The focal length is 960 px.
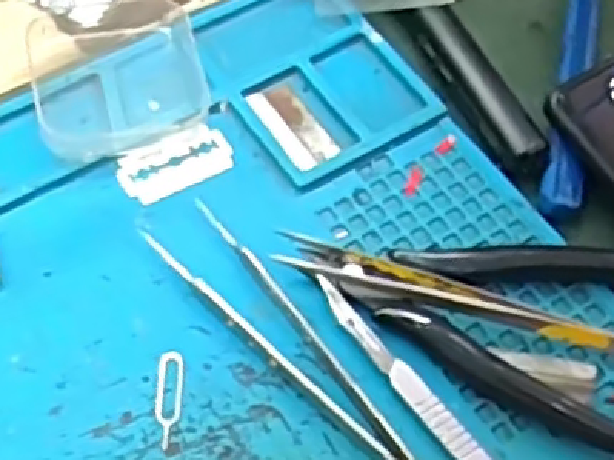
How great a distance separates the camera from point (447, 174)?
1.202ft

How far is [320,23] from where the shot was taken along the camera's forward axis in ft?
1.291

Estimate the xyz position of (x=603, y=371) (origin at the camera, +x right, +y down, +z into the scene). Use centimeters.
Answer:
(9.7, 4.8, 33.4)

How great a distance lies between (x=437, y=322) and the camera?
1.075 feet

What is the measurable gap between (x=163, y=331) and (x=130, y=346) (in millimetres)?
13

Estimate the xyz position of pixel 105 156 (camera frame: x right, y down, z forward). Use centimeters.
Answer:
(-7.4, -2.7, 34.4)

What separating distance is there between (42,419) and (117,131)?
0.371 ft

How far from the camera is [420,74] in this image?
0.386m

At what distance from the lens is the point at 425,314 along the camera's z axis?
329 millimetres

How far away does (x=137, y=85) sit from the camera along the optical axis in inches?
14.30

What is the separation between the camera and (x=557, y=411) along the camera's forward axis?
317 millimetres

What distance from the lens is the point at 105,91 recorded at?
0.359 m

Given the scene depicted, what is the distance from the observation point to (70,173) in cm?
33.9

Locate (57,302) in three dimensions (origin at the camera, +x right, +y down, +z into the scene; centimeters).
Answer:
(-8.5, 2.4, 31.5)
